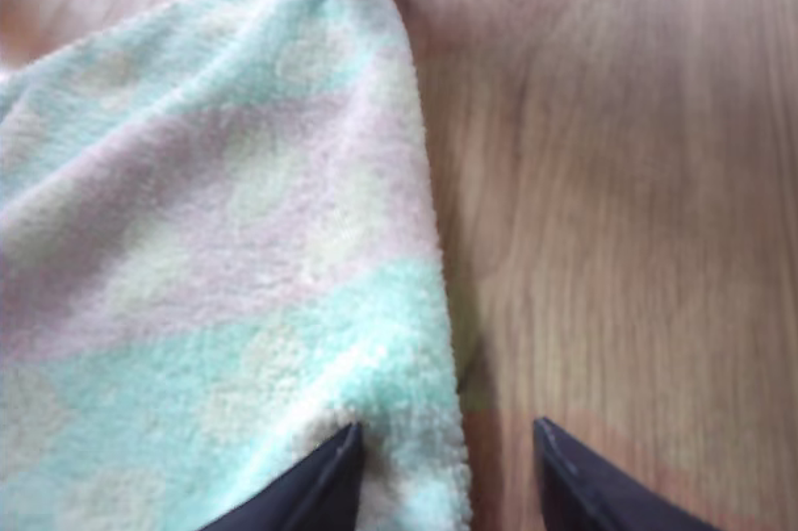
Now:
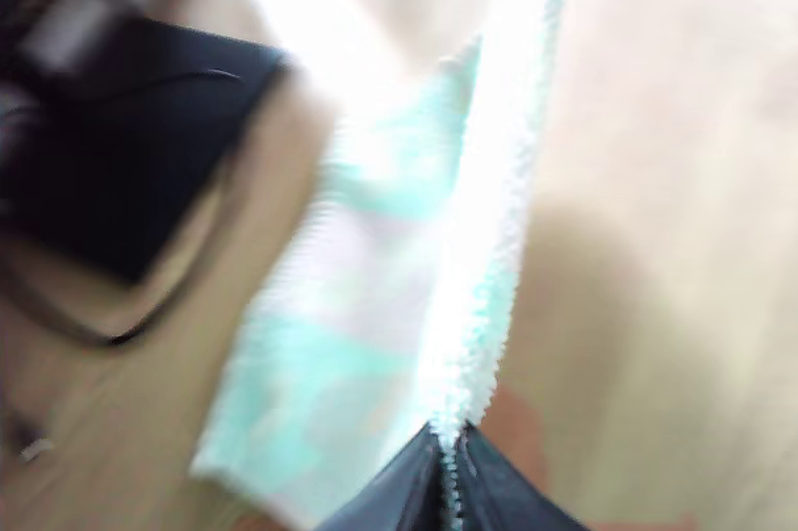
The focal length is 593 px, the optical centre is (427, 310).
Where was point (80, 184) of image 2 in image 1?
out of view
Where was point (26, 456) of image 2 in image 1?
out of view
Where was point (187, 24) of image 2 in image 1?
out of view
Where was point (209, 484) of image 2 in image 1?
out of view
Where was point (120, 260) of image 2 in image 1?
out of view
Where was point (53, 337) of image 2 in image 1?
out of view
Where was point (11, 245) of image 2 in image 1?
out of view
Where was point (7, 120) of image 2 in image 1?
out of view
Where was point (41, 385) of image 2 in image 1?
out of view
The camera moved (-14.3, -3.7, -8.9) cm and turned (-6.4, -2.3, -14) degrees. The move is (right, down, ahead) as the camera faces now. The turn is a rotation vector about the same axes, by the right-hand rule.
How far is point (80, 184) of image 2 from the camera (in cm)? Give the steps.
Match in image 1: out of view, so can't triangulate
Depth by eye ≈ 39.1 cm
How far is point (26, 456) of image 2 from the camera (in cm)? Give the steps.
Match in image 1: out of view, so can't triangulate
Depth by eye ≈ 32.9 cm
